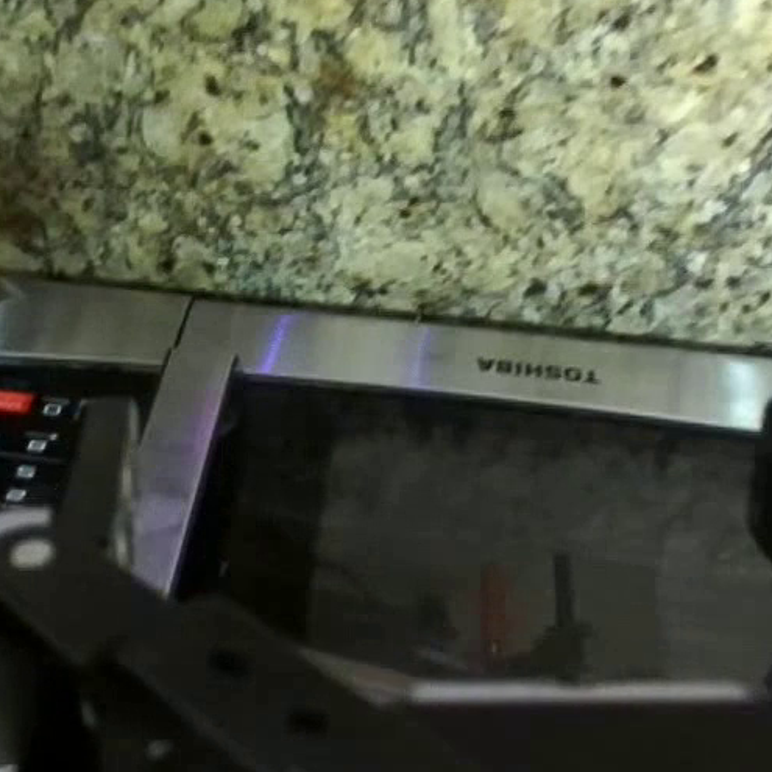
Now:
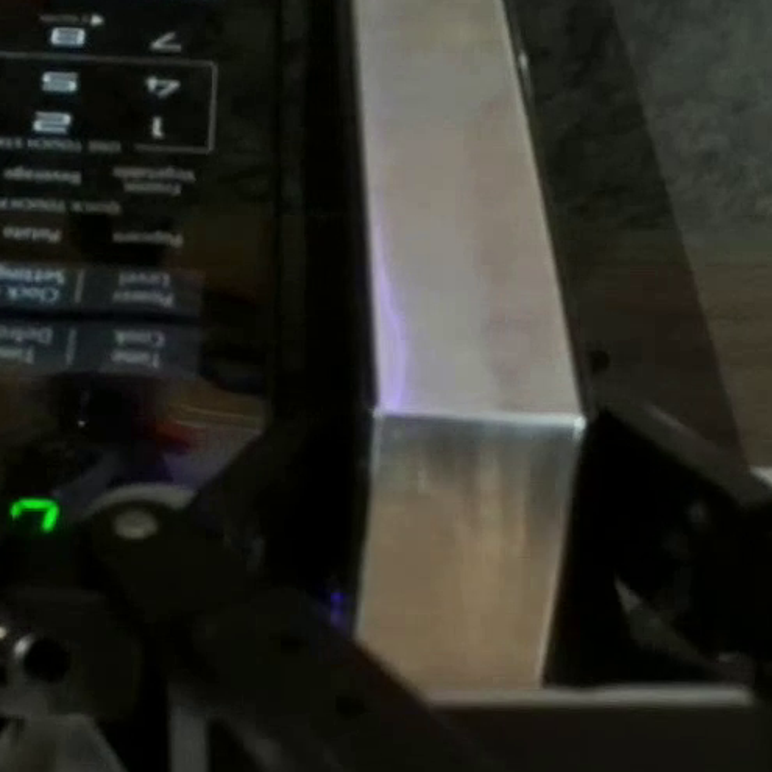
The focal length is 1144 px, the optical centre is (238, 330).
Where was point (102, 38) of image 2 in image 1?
[53, 447]
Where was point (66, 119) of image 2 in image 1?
[23, 493]
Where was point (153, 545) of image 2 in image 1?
on the gripper
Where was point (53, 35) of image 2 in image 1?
[30, 444]
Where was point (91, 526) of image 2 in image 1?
on the gripper
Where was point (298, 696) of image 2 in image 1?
on the gripper
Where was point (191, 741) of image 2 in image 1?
on the gripper
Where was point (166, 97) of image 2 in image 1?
hidden
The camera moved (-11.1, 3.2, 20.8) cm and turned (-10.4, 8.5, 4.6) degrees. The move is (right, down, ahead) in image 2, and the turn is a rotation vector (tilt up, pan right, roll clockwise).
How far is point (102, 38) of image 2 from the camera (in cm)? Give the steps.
In image 1: (53, 447)
Lens distortion: small
Without the rotation = (53, 447) rotated by (10.4, -8.5, -4.6) degrees = (-124, 261)
Shift in x = -124 - 102 = -226 px
Pixels from centre = -124 - 238 = -362 px
Depth = (focal length · move right - pixels from centre · move ahead) / shift = (1144 · (-11.1) - (-362) · 20.8) / (-226) = (-12698.4 - (-7529.6)) / (-226) = -5168.8 / (-226) = 22.9 cm
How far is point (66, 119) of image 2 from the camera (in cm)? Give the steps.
In image 1: (23, 493)
Lens distortion: small
Without the rotation = (23, 493) rotated by (10.4, -8.5, -4.6) degrees = (-150, 310)
Shift in x = -150 - 66 = -216 px
Pixels from centre = -150 - 238 = -388 px
Depth = (focal length · move right - pixels from centre · move ahead) / shift = (1144 · (-11.1) - (-388) · 20.8) / (-216) = (-12698.4 - (-8070.4)) / (-216) = -4628 / (-216) = 21.4 cm
